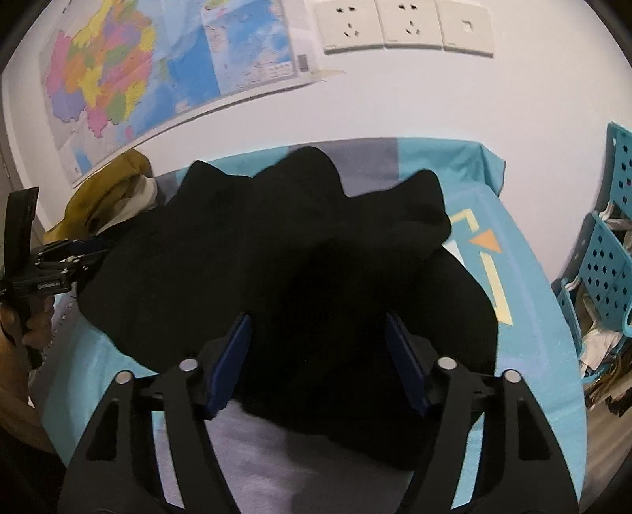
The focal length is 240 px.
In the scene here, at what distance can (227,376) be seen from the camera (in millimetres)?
77

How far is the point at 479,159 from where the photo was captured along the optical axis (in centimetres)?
29.5

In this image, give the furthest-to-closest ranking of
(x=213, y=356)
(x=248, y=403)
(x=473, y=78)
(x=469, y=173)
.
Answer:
(x=469, y=173) > (x=473, y=78) > (x=248, y=403) > (x=213, y=356)

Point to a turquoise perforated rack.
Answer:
[608, 269]

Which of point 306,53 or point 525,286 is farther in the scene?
point 306,53

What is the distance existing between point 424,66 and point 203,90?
34.9cm

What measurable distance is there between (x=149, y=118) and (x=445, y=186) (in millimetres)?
547

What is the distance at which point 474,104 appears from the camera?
25.0 cm

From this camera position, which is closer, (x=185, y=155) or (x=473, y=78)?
(x=473, y=78)

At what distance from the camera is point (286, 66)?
0.27 m

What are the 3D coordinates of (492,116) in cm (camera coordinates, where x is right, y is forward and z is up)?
(26.8, 25.2, 21.7)

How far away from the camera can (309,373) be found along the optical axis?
0.12 m

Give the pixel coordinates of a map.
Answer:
(138, 79)

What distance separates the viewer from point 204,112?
1.104 feet

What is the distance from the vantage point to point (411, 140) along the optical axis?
313mm

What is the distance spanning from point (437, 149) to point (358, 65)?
169mm

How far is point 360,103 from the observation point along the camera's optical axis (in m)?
0.30

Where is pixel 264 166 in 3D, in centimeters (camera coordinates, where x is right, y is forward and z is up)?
(-8.7, 37.7, 15.1)

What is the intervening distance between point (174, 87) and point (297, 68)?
9.11 inches
